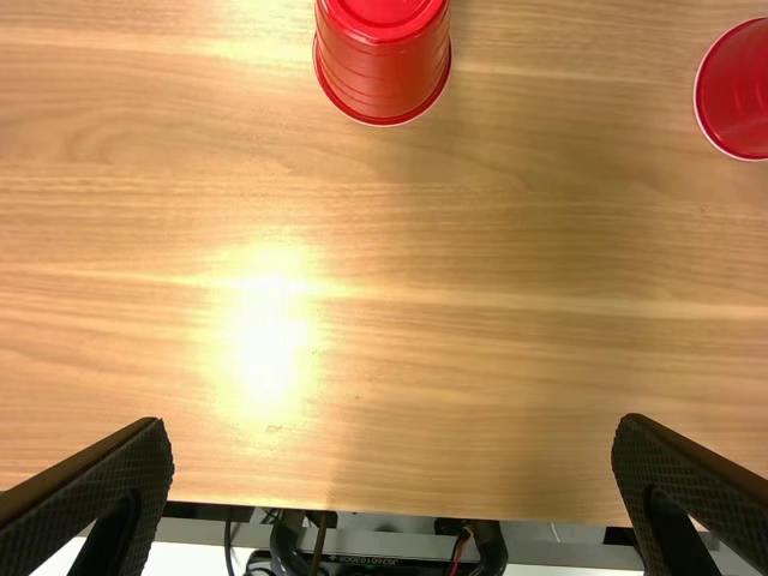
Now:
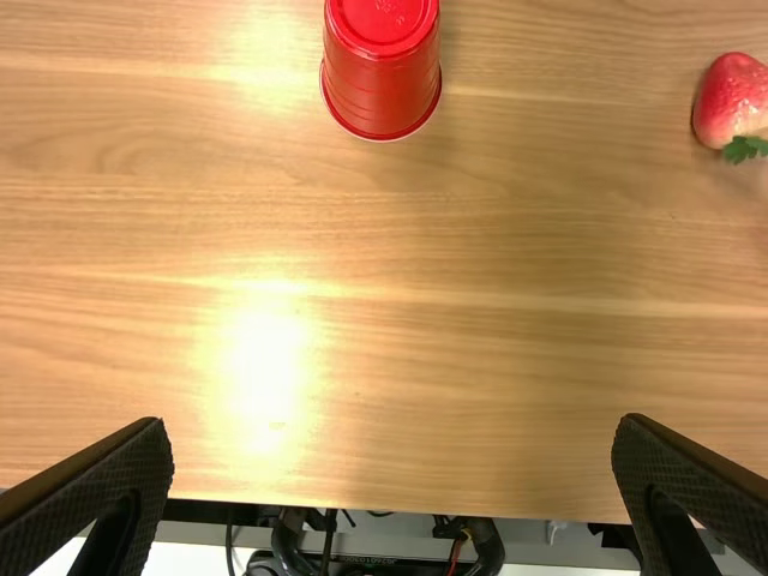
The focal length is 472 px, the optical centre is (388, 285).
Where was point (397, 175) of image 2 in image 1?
[400, 164]
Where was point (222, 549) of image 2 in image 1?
[221, 548]
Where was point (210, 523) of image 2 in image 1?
[210, 521]
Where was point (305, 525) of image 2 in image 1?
[305, 521]
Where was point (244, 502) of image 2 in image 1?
[241, 504]
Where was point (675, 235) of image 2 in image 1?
[703, 231]
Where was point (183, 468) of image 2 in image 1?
[178, 471]
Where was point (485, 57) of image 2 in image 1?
[501, 27]
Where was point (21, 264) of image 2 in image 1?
out of view
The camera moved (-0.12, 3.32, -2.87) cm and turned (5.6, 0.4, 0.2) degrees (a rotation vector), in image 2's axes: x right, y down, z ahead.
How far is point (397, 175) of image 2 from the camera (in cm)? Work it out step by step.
Same point in image 1: (400, 164)
Lens distortion: small
With the camera's turn undone = (400, 164) rotated by (-5.6, -0.4, -0.2) degrees = (396, 212)
Disparity in y = 212 - 175 = 37 px
Pixels from centre = 212 - 285 = -73 px
Depth = (focal length * move down - pixels from centre * move ahead) / disparity = (472 * 3.32 - (-73) * (-2.87)) / 37 = (1567.04 - 209.51) / 37 = 1357.53 / 37 = 36.7 cm
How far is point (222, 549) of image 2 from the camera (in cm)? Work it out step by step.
Same point in image 1: (221, 548)
Lens distortion: small
With the camera's turn undone = (221, 548) rotated by (-5.6, -0.4, -0.2) degrees = (208, 614)
Disparity in y = 614 - 549 = 65 px
Pixels from centre = 614 - 285 = 329 px
Depth = (focal length * move down - pixels from centre * move ahead) / disparity = (472 * 3.32 - 329 * (-2.87)) / 65 = (1567.04 - (-944.23)) / 65 = 2511.27 / 65 = 38.6 cm
